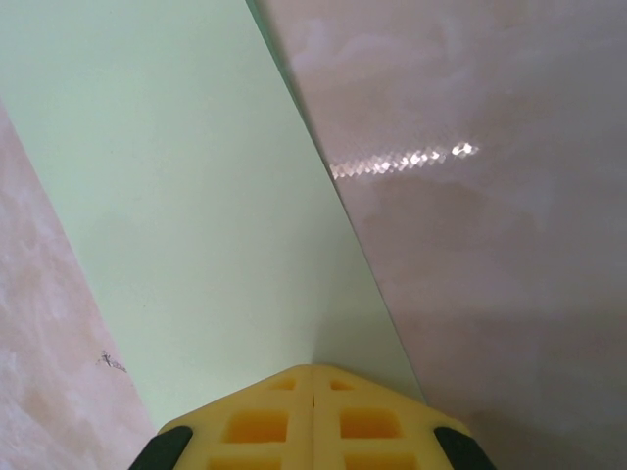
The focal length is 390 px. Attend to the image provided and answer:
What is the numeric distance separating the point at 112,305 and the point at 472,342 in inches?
4.35

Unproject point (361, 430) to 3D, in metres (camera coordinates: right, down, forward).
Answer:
(0.009, 0.036, 0.072)

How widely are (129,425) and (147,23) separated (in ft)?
0.436

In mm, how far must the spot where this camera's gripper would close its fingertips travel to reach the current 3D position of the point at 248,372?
21

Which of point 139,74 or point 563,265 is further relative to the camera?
point 139,74

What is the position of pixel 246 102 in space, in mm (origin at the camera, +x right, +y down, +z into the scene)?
(-15, -30, 84)

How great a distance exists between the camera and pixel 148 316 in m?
0.119

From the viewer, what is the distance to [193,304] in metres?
0.108

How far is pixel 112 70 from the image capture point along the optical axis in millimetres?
100

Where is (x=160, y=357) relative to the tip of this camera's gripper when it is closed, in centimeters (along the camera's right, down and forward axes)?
(-4.9, 0.2, 2.8)

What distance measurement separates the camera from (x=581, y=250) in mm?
61

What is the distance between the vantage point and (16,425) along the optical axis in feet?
0.627

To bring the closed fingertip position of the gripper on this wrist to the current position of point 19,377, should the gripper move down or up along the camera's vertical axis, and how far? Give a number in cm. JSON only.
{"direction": "down", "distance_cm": 2.8}

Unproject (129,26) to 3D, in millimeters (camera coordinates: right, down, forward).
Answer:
(-45, -52, 94)

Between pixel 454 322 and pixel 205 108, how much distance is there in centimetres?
7.2

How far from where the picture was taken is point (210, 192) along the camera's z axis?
0.095 metres

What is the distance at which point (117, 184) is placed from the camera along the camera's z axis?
11.0 cm

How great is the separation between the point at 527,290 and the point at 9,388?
0.228 meters

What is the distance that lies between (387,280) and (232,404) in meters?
0.038

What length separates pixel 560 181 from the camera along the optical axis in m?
0.060

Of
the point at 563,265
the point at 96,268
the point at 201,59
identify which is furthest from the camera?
the point at 96,268

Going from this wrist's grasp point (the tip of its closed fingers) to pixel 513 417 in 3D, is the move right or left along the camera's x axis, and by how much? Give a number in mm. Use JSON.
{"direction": "right", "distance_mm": 38}

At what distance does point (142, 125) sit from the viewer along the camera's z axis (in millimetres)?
100

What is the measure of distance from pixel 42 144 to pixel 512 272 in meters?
0.139

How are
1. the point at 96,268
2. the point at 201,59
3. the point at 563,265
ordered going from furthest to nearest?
the point at 96,268 > the point at 201,59 > the point at 563,265

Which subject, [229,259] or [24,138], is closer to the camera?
[229,259]

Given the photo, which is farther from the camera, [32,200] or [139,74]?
[32,200]
